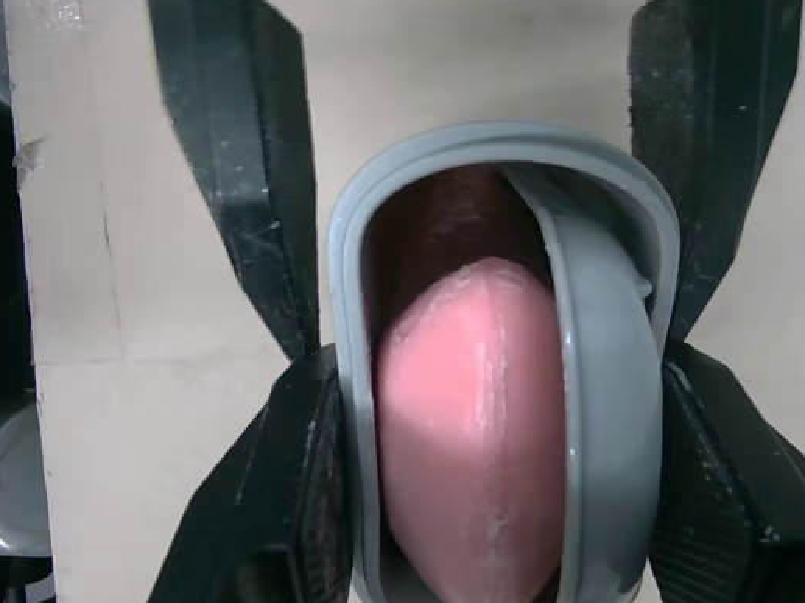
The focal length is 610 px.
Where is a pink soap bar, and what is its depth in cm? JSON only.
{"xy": [469, 363], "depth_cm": 6.2}
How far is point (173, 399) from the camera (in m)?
0.201
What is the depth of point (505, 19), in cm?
19.4
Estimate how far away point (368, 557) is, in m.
0.072
